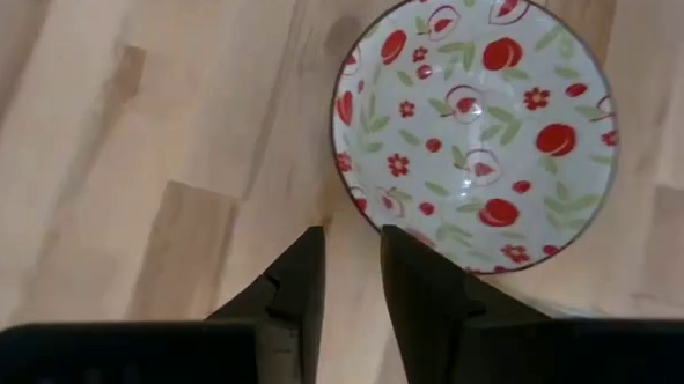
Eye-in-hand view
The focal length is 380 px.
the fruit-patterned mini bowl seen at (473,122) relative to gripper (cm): right: 7; up: 1; forward: 11
